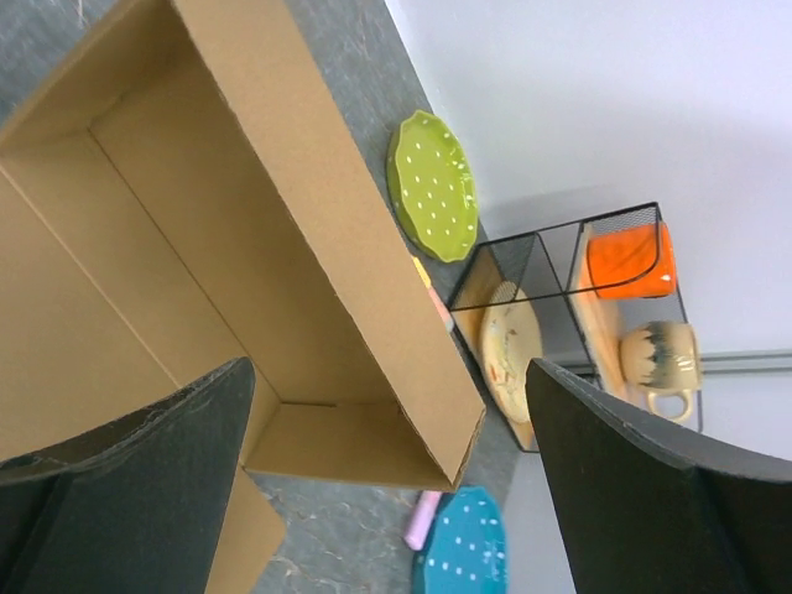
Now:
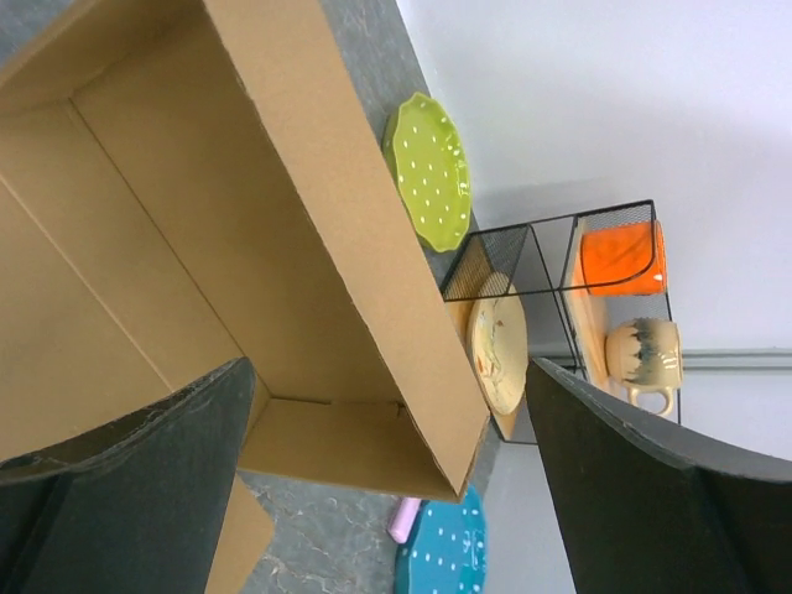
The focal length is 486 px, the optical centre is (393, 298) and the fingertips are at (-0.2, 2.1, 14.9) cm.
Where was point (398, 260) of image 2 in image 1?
[382, 257]
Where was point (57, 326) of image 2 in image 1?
[78, 335]
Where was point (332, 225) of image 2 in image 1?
[313, 224]
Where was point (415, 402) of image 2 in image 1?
[406, 397]
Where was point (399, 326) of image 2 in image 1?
[384, 317]
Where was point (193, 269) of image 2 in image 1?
[203, 280]
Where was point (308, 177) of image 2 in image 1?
[290, 180]
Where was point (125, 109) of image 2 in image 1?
[136, 134]
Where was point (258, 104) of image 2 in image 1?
[239, 116]
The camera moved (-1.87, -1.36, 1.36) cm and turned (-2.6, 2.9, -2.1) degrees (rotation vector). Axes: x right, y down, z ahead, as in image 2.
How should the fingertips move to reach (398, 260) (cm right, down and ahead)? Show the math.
Match in image 1: (382, 257)
Lens distortion: small
With the camera's turn undone = (382, 257) rotated by (2.6, -2.9, 2.1) degrees = (359, 234)
Parallax in x = 359 - 398 = -39 px
Pixels from centre = 359 - 393 = -34 px
Depth = (focal length · move right - pixels from centre · move ahead) / parallax = (486 · (-1.87) - (-34) · 1.36) / (-39) = (-908.82 - (-46.24)) / (-39) = -862.58 / (-39) = 22.1 cm
Right of the camera = (x - centre x) · depth / focal length = (398 - 393) · 22.1 / 486 = 0.2 cm
Down from the camera = (y - centre y) · depth / focal length = (260 - 298) · 22.1 / 486 = -1.7 cm
From the fingertips = (right, down, depth) - fingertips = (0.2, -1.7, 22.1) - (-0.2, 2.1, 14.9) = (0.4, -3.8, 7.2) cm
Between the fingers? no
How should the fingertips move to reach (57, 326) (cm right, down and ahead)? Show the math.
Match in image 1: (78, 335)
Lens distortion: small
With the camera's turn undone = (78, 335) rotated by (2.6, -2.9, 2.1) degrees = (42, 301)
Parallax in y = 301 - 326 = -25 px
Pixels from centre = 301 - 298 = 3 px
Depth = (focal length · move down - pixels from centre · move ahead) / parallax = (486 · (-1.36) - 3 · 1.36) / (-25) = (-660.96 - 4.08) / (-25) = -665.04 / (-25) = 26.6 cm
Right of the camera ≈ -18.7 cm
Down from the camera ≈ 1.5 cm
From the fingertips = (right, down, depth) - fingertips = (-18.7, 1.5, 26.6) - (-0.2, 2.1, 14.9) = (-18.5, -0.6, 11.7) cm
Between the fingers? no
